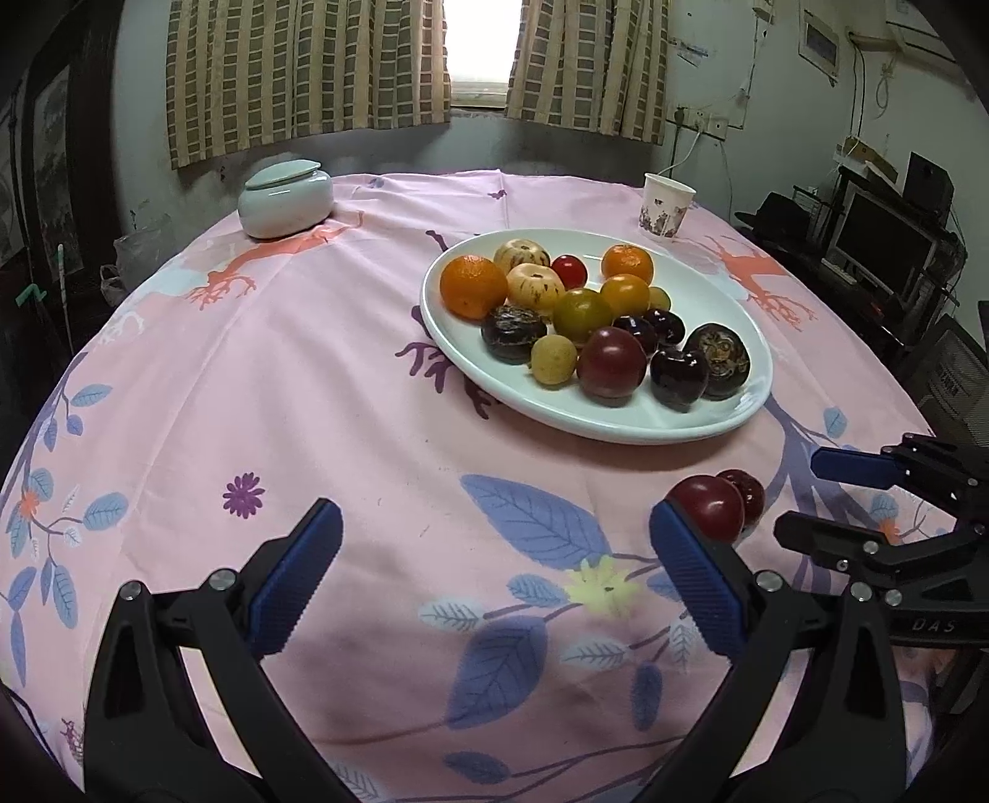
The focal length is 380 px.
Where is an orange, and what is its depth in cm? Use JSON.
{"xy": [471, 283], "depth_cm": 23.4}
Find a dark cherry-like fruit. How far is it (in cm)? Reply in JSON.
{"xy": [712, 503], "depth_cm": 13.3}
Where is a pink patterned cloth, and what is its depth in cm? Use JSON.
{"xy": [458, 659], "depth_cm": 11.3}
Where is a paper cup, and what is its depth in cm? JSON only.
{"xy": [667, 199], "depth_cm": 39.9}
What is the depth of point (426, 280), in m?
0.24
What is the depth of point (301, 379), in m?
0.22
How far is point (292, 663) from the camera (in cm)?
10.2
